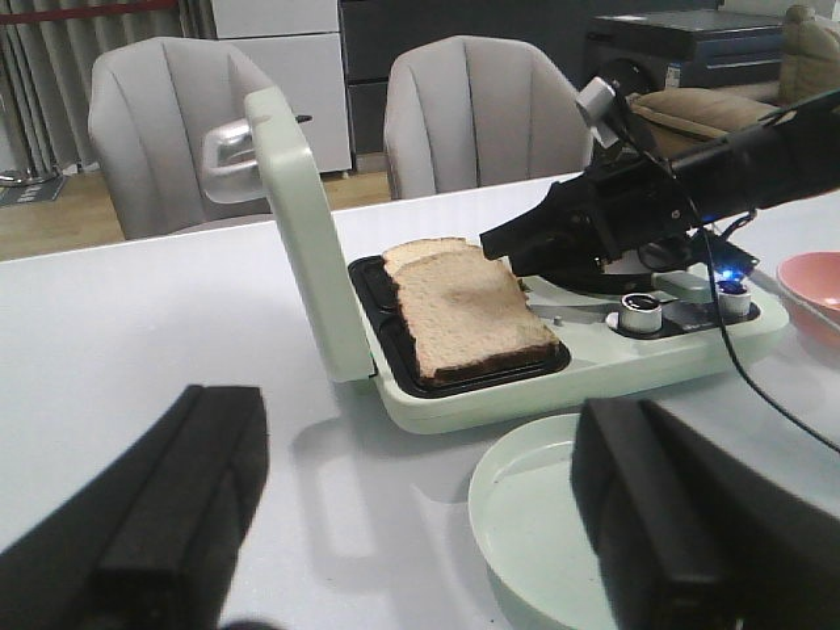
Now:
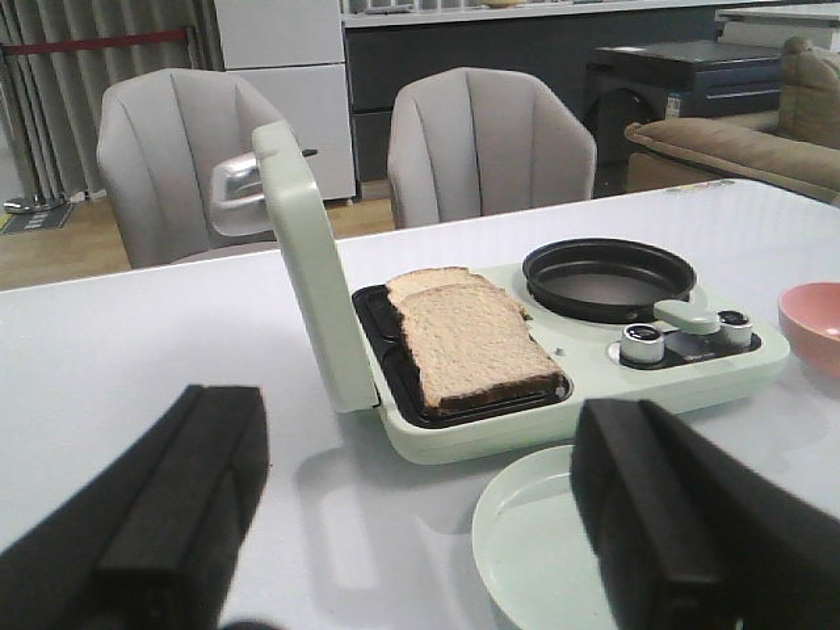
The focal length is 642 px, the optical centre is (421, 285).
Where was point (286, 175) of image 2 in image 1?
[279, 141]
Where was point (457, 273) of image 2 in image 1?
[454, 244]
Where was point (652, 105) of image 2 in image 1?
[652, 75]
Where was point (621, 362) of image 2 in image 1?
[619, 332]
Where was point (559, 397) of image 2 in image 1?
[556, 366]
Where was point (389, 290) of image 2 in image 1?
[385, 261]
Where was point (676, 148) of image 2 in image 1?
[675, 119]
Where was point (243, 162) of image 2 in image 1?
[235, 128]
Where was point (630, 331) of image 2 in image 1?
[628, 300]
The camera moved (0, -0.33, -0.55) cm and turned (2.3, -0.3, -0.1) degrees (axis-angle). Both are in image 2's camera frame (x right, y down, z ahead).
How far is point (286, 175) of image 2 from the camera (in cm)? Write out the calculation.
In image 1: (279, 141)
Lens distortion: small
Corrected for the turn = (279, 141) rotated by (-2.3, 0.3, 0.1) degrees = (284, 168)
Disparity in y = 168 - 175 = -7 px, too small to triangulate
Estimated depth ≈ 39.6 cm
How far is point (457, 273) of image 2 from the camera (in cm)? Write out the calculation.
In image 1: (454, 244)
Lens distortion: small
Corrected for the turn = (454, 244) rotated by (-2.3, 0.3, 0.1) degrees = (457, 270)
Disparity in y = 270 - 273 = -3 px, too small to triangulate
Estimated depth ≈ 66.3 cm
